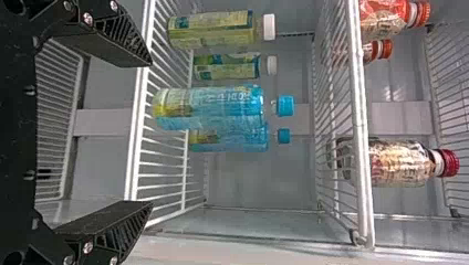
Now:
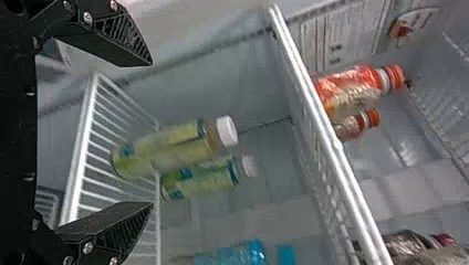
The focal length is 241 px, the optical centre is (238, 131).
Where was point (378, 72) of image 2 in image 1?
[411, 6]
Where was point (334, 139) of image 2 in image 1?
[359, 49]
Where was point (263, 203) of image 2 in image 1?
[268, 103]
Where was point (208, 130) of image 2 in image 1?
[255, 23]
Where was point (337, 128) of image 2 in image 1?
hidden
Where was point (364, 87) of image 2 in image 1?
[394, 17]
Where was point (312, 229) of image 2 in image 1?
[302, 129]
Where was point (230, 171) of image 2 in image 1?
[255, 65]
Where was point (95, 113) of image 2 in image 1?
out of view
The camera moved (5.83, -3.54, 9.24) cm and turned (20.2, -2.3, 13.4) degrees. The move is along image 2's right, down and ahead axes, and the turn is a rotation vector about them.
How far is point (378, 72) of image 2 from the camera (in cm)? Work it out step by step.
Same point in image 1: (411, 6)
Lens distortion: small
Corrected for the turn = (411, 6) rotated by (-20.2, 2.3, -13.4) degrees = (381, 66)
Parallax in y = 66 - 72 = -6 px, too small to triangulate
Estimated depth ~ 31.1 cm
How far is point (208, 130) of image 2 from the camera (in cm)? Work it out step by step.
Same point in image 1: (255, 23)
Lens distortion: small
Corrected for the turn = (255, 23) rotated by (-20.2, 2.3, -13.4) degrees = (249, 112)
Parallax in x = 249 - 208 = 41 px
Pixels from centre = 249 - 238 = 11 px
Depth = (focal length * move right - pixels from centre * move ahead) / parallax = (241 * 5.83 - 11 * 9.24) / 41 = (1405.03 - 101.64) / 41 = 1303.39 / 41 = 31.8 cm
